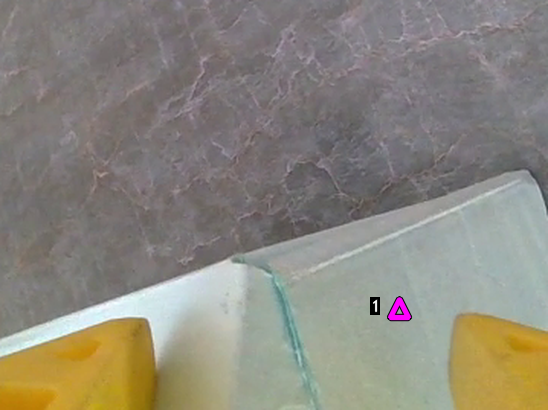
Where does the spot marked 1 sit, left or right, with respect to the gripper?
Right
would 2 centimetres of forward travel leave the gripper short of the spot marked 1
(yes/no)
No
